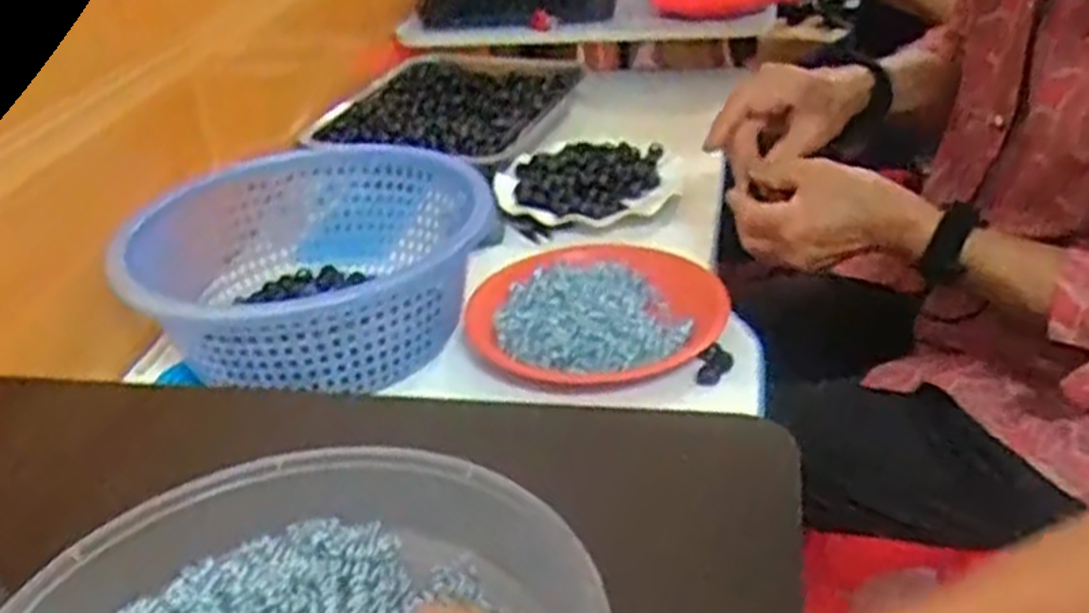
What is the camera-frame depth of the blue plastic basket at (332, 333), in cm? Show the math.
Opposite edges: (110, 241), (485, 239)
True size across the line of sight ≈ 28.9 cm
Apparent size = √((485 - 110)² + (241 - 239)²) = 375 px
Focal length ≈ 1000 px
Depth = focal length · true size / apparent size = 1000 · 28.9 / 375 = 77.1 cm
